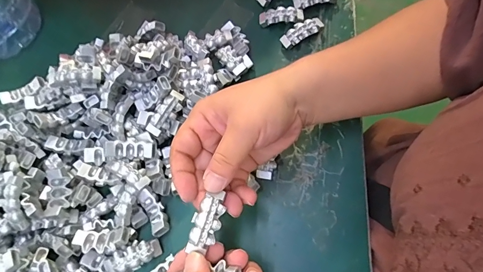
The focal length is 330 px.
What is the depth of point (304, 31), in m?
0.350
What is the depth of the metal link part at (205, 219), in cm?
23.6
